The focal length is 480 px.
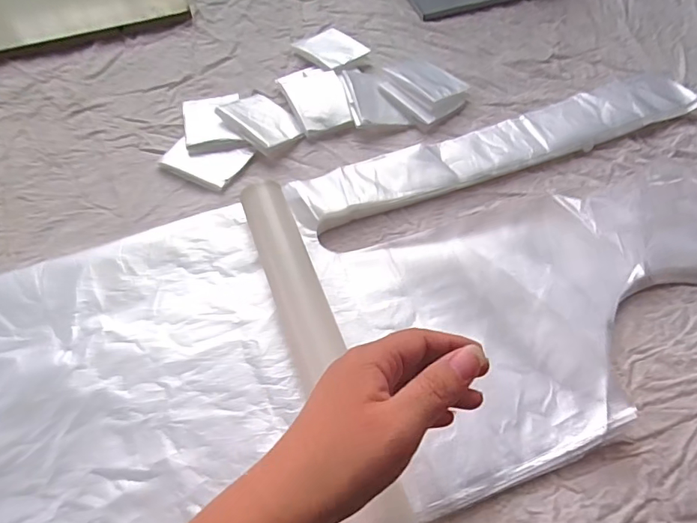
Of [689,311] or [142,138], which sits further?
[142,138]

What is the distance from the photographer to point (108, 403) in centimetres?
36.1

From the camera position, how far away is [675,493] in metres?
0.336

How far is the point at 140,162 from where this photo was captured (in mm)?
506

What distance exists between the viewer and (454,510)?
32.4 centimetres

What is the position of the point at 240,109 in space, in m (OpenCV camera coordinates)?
(-0.117, -0.164, 0.522)

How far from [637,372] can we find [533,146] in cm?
23.7

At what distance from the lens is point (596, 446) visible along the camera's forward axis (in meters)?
0.343

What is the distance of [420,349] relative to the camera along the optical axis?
25.0 cm

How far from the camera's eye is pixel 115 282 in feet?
1.369

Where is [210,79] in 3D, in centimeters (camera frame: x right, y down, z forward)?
(-16.4, -21.7, 57.7)

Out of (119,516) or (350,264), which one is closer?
(119,516)

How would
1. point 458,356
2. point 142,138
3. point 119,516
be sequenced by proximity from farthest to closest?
point 142,138, point 119,516, point 458,356

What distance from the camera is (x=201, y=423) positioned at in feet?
1.174

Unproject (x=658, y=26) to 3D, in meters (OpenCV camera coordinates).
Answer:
(0.392, -0.297, 0.612)

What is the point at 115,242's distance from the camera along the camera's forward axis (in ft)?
1.444

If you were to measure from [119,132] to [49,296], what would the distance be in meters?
0.211

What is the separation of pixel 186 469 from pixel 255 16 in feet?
1.838

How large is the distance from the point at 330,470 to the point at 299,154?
374 mm

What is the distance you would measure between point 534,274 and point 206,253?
0.287 meters

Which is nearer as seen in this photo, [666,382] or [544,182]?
[666,382]

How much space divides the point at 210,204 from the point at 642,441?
416 mm

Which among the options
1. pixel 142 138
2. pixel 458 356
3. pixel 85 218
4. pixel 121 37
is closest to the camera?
pixel 458 356
